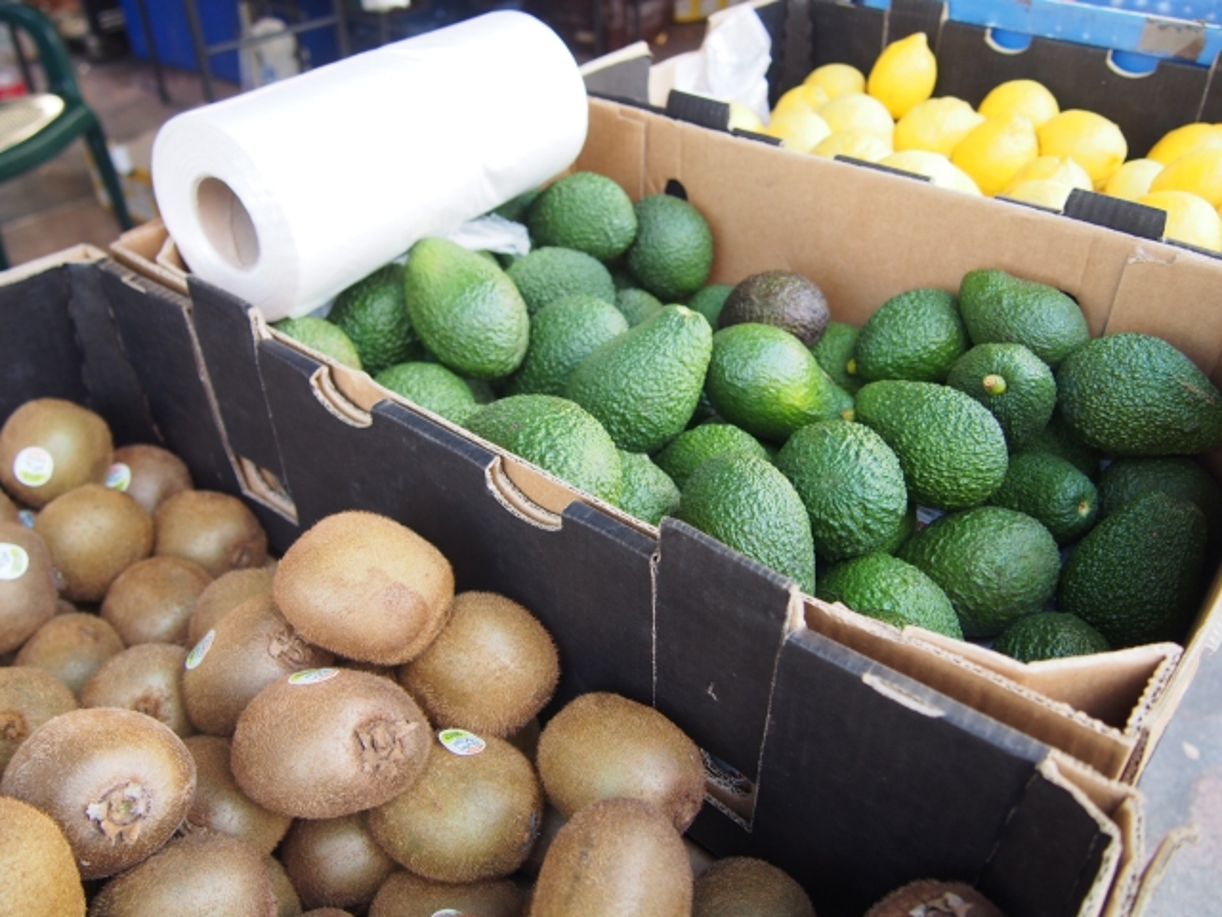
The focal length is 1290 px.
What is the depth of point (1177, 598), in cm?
53.2
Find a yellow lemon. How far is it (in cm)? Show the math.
Location: (932, 169)
Endpoints: (881, 159), (978, 188)
Span in pixels = √((978 - 881)² + (188 - 159)²) = 101 px
Actual span ≈ 5.6 cm
Depth = focal length × actual span / span in pixels = 1290 × 5.6 / 101 = 71.5 cm
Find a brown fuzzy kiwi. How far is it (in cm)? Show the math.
Location: (329, 744)
Endpoints: (233, 755), (430, 732)
Span in pixels = √((430 - 233)² + (755 - 732)²) = 198 px
Actual span ≈ 7.2 cm
Depth = focal length × actual span / span in pixels = 1290 × 7.2 / 198 = 46.9 cm
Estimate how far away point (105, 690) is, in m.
0.53
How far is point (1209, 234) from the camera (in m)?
0.66
